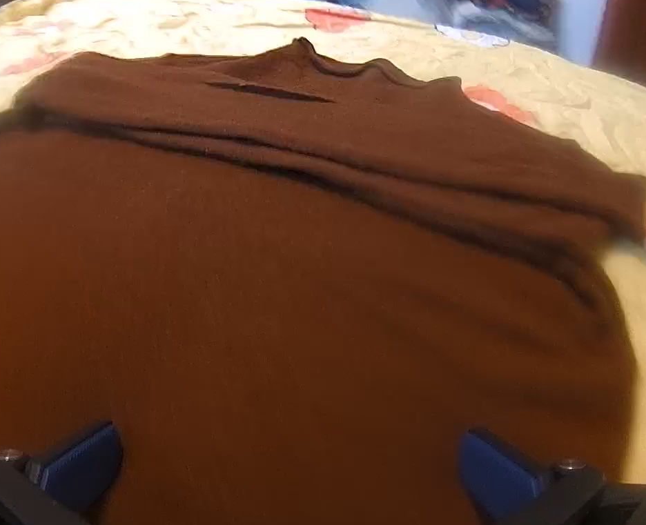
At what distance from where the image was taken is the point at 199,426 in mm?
144

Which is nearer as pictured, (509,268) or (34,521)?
(34,521)

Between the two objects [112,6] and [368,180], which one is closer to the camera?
[368,180]

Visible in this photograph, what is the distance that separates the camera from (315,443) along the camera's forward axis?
0.467ft

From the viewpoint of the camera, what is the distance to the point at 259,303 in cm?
18.8

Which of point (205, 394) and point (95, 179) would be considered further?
point (95, 179)

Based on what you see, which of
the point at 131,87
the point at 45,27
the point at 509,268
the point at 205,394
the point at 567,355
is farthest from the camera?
the point at 45,27

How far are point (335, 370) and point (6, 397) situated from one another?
112mm

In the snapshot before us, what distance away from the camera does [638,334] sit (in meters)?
0.197

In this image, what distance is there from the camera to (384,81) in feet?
1.337

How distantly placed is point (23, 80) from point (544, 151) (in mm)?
459

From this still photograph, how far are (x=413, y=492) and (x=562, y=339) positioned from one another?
0.091 metres

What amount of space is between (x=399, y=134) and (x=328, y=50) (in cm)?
24.2

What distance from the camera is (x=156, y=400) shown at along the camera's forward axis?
15.0cm

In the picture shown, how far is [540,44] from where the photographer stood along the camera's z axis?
1.857 metres

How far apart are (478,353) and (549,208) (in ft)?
0.373

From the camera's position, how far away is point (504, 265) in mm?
218

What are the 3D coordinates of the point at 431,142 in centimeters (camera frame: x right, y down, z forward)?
(6.7, -7.5, 31.0)

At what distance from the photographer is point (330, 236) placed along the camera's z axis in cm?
22.7

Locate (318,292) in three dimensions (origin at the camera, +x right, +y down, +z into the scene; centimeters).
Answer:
(-0.2, 1.1, 19.6)

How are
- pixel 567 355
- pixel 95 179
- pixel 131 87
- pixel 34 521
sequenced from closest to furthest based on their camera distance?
pixel 34 521 < pixel 567 355 < pixel 95 179 < pixel 131 87

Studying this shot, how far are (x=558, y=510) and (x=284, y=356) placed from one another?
111 millimetres

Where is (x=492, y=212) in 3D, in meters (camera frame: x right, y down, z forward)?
(0.083, -0.026, 0.242)
